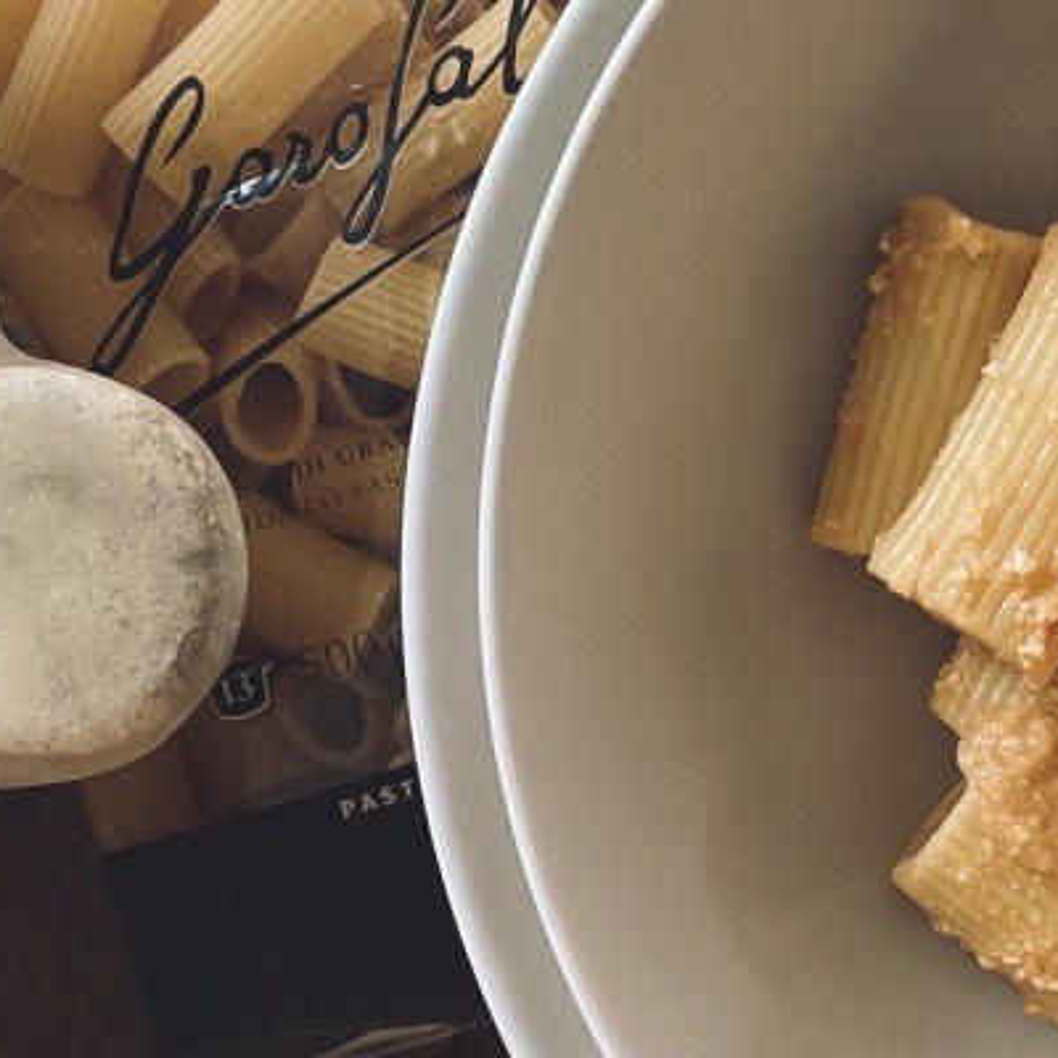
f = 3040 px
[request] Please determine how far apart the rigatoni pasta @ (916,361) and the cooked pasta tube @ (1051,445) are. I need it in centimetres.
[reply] Best guess: 2.0 cm.
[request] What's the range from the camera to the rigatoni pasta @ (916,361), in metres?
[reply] About 0.324 m.
